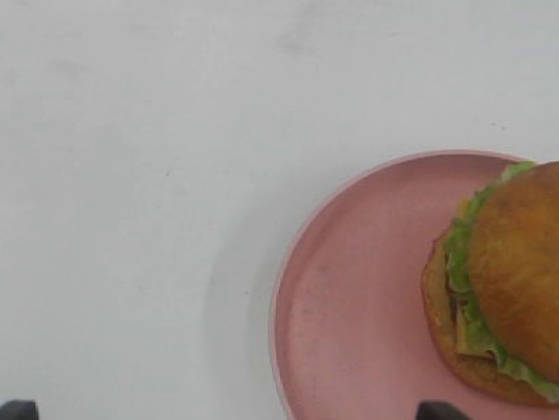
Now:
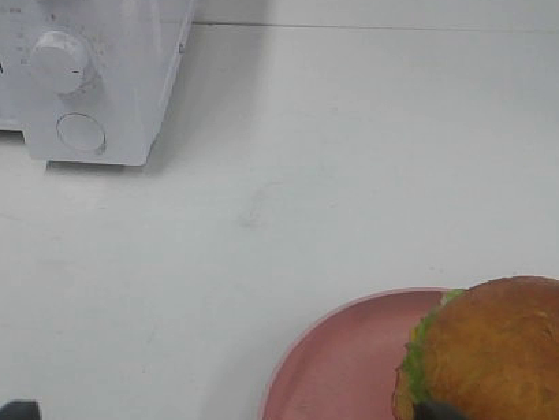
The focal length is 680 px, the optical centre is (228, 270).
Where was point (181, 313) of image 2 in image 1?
[205, 144]
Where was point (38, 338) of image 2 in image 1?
[47, 152]
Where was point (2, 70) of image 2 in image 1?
out of view
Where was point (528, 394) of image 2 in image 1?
out of view
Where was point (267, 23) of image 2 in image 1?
out of view
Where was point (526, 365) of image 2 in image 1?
out of view
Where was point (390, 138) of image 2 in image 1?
out of view
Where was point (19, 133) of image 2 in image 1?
out of view
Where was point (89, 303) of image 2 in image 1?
[105, 118]
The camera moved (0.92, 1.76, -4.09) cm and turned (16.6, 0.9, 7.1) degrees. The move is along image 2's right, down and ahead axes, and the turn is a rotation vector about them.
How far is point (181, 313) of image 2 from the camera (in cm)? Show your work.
Same point in image 1: (205, 144)
Lens distortion: small
Corrected for the turn = (205, 144) rotated by (-16.6, -0.9, -7.1) degrees = (191, 347)
Parallax in y = 347 − 313 = 34 px
Pixels from centre = 347 − 270 = 77 px
Depth = (focal length × move down − pixels from centre × move ahead) ÷ parallax = (680 × 1.76 − 77 × (-4.09)) ÷ 34 = (1196.8 − (-314.93)) ÷ 34 = 1511.73 ÷ 34 = 44.5 cm
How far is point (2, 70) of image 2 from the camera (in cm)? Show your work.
Same point in image 1: out of view, so can't triangulate
Depth by eye ≈ 48.0 cm
